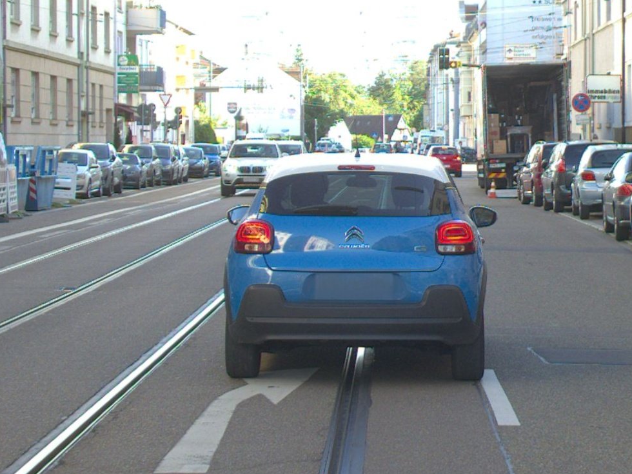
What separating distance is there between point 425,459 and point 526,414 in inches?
80.3

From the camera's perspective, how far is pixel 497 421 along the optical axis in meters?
12.5

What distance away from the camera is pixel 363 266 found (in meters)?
13.5

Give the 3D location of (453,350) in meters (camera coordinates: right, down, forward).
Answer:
(0.85, 0.70, 13.68)

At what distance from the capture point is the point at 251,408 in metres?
13.0

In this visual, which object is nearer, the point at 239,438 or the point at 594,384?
the point at 239,438

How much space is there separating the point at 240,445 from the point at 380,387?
2907mm

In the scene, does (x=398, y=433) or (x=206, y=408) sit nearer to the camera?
(x=398, y=433)

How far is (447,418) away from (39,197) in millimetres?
36401

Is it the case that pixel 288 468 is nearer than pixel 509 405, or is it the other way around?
pixel 288 468

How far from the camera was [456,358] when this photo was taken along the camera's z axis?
46.3 ft

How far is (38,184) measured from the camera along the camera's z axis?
48448 millimetres

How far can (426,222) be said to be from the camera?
45.0ft

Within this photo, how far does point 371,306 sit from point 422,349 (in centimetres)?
41

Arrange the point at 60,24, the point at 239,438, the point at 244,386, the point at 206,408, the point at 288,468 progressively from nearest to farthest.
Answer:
the point at 288,468 < the point at 239,438 < the point at 206,408 < the point at 244,386 < the point at 60,24

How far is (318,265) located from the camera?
1354cm

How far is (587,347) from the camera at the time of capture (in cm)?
1724

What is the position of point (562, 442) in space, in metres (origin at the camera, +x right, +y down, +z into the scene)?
(1.31, 1.09, 11.72)

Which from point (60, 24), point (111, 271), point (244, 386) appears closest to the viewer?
point (244, 386)

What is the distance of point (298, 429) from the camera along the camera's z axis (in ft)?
39.6

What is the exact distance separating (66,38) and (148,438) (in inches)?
2719

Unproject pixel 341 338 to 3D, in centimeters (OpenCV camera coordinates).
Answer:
(16, 62, 1355)

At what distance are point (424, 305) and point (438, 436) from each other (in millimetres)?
1802
